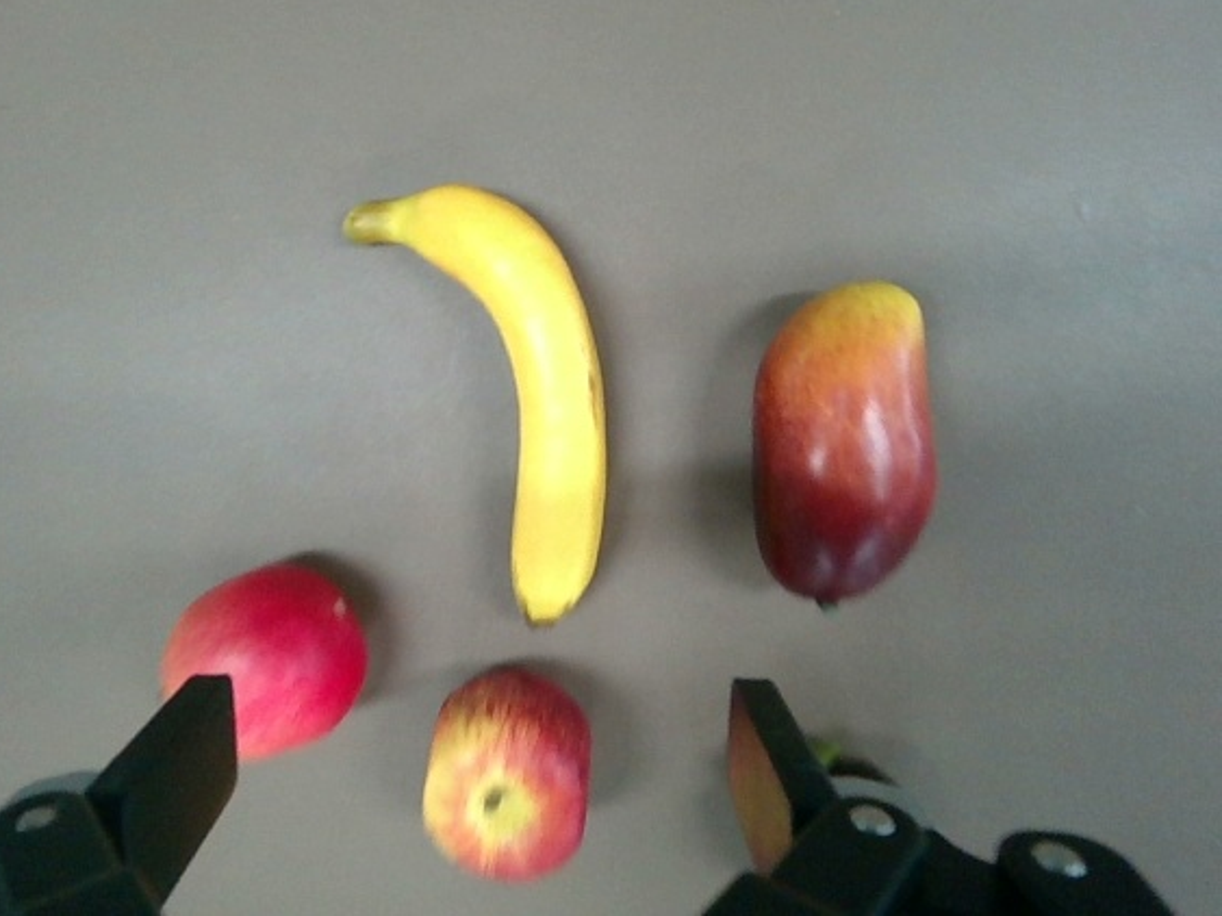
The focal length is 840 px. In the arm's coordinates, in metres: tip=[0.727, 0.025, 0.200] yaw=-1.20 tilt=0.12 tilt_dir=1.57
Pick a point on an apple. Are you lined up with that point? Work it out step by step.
Apple: at (508, 769)
Where the gripper would land: (557, 543)
Error right in the image ≈ -0.017 m
Error up in the image ≈ -0.080 m
Image right, in the arm's axes = (cos(yaw), sin(yaw)) = (cos(-1.20), sin(-1.20)) = (0.362, -0.932)
Image up, in the arm's axes = (-sin(yaw), cos(yaw)) = (0.932, 0.362)
Move = error right × image right + error up × image up = -0.017 × (0.362, -0.932) + (-0.080) × (0.932, 0.362) = (-0.081, -0.013) m
Goal = tip + move = (0.727, 0.025) + (-0.081, -0.013) = (0.646, 0.012) m
Distance to move = √((-0.081)² + (-0.013)²) = 0.082 m
Lined up (within 0.02 m)? 0.082 ≥ 0.02, so no
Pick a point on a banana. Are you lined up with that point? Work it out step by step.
Banana: at (532, 383)
Where the gripper would land: (557, 543)
Error right in the image ≈ -0.008 m
Error up in the image ≈ 0.063 m
Image right, in the arm's axes = (cos(yaw), sin(yaw)) = (cos(-1.20), sin(-1.20)) = (0.362, -0.932)
Image up, in the arm's axes = (-sin(yaw), cos(yaw)) = (0.932, 0.362)
Move = error right × image right + error up × image up = -0.008 × (0.362, -0.932) + 0.063 × (0.932, 0.362) = (0.056, 0.030) m
Goal = tip + move = (0.727, 0.025) + (0.056, 0.030) = (0.783, 0.055) m
Distance to move = √(0.056² + 0.030²) = 0.064 m
Lined up (within 0.02 m)? 0.064 ≥ 0.02, so no
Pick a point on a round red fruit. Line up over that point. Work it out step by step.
Round red fruit: at (265, 652)
Where the gripper would land: (557, 543)
Error right in the image ≈ -0.108 m
Error up in the image ≈ -0.035 m
Image right, in the arm's axes = (cos(yaw), sin(yaw)) = (cos(-1.20), sin(-1.20)) = (0.362, -0.932)
Image up, in the arm's axes = (-sin(yaw), cos(yaw)) = (0.932, 0.362)
Move = error right × image right + error up × image up = -0.108 × (0.362, -0.932) + (-0.035) × (0.932, 0.362) = (-0.072, 0.088) m
Goal = tip + move = (0.727, 0.025) + (-0.072, 0.088) = (0.655, 0.113) m
Distance to move = √((-0.072)² + 0.088²) = 0.114 m
Lined up before the move (within 0.02 m)? 0.114 ≥ 0.02, so no
